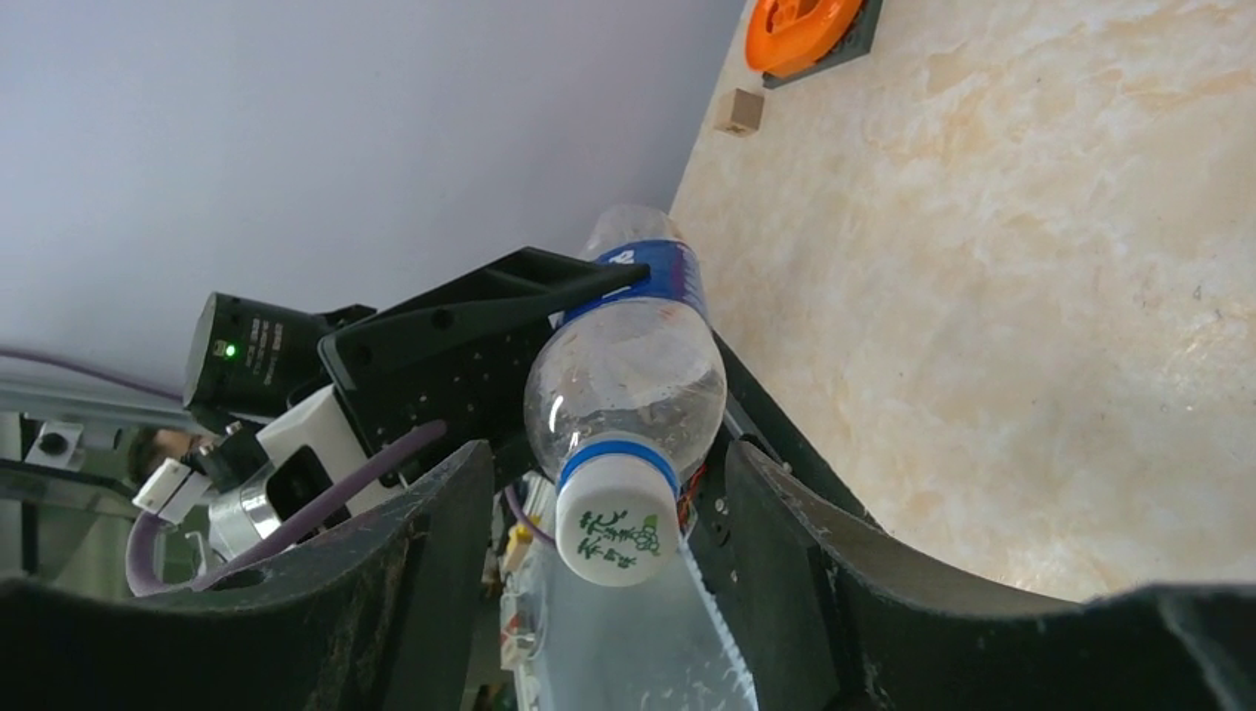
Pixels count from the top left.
[request] I'd like the distance from the camera to the blue label at pixel (673, 282). Measure in meters.
[reply] I'd estimate 0.250 m.
[request] Before I do anything, I need to know how wide the white cap at pixel (616, 536) is. Measure in meters.
[reply] Close to 0.028 m.
[request] What depth would a depth sensor at the camera report for the white cap at pixel (616, 536), in meters?
[reply] Maybe 0.152 m.
